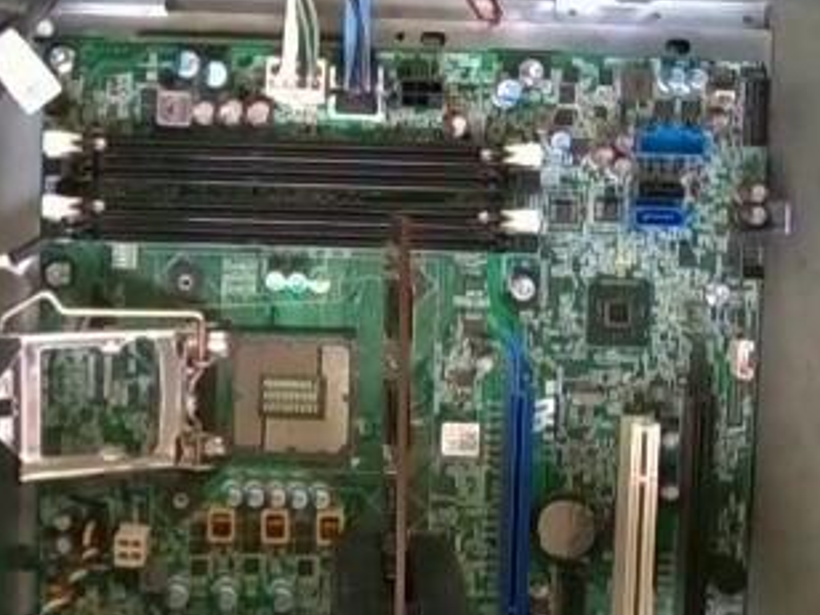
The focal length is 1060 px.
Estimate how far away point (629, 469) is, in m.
0.345
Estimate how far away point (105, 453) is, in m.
0.342
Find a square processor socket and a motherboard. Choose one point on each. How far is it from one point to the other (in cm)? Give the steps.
Square processor socket: at (291, 376), depth ≈ 35.5 cm
Motherboard: at (573, 206), depth ≈ 35.1 cm
Offset across the image ≈ 11.0 cm
Depth offset = 35.5 - 35.1 = 0.4 cm
Distance = sqrt(offset across the image^2 + depth offset^2) = sqrt(11.0^2 + 0.4^2) = 11.0 cm
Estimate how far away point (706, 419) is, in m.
0.349
